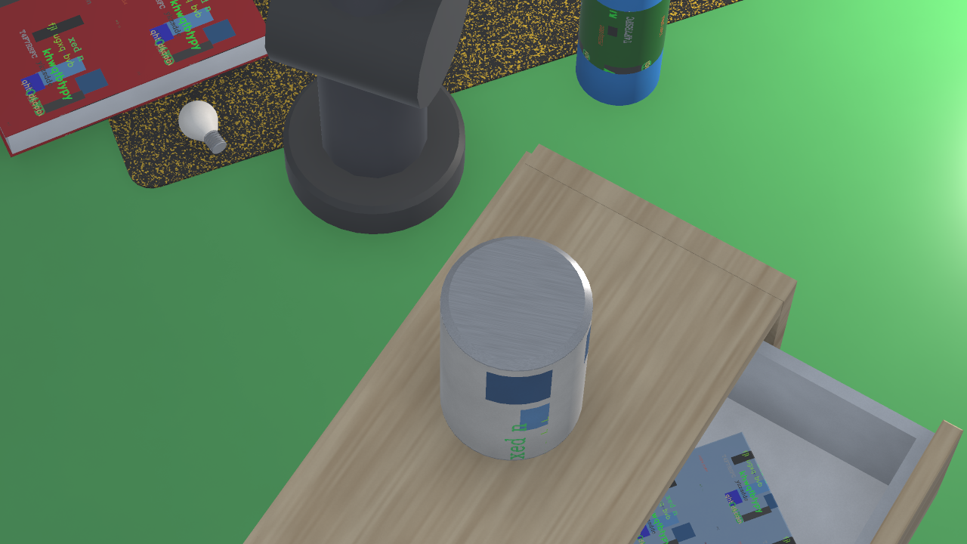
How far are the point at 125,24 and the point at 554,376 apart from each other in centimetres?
66.6

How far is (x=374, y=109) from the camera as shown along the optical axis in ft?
5.39

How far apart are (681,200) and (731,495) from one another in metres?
0.42

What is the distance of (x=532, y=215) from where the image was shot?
1375 millimetres

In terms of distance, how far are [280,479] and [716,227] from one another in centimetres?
34.9

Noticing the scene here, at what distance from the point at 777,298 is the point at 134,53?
60.4 centimetres

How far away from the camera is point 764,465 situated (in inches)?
55.65

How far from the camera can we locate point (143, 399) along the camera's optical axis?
1675 mm

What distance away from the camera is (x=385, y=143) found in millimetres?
1681

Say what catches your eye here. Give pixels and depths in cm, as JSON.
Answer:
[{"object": "can", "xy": [514, 347], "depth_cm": 121.2}]

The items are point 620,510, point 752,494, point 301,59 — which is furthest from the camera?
point 301,59

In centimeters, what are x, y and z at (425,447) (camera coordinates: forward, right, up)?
(130.6, -3.0, -9.0)

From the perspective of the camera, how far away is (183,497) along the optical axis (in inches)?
64.61

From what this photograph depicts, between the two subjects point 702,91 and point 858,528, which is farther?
point 702,91

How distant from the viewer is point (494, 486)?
4.254 ft

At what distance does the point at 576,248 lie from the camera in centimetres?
136.5

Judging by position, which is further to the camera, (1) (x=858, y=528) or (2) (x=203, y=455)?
(2) (x=203, y=455)

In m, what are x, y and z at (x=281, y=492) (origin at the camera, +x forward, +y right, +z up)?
(1.293, -0.103, -0.112)
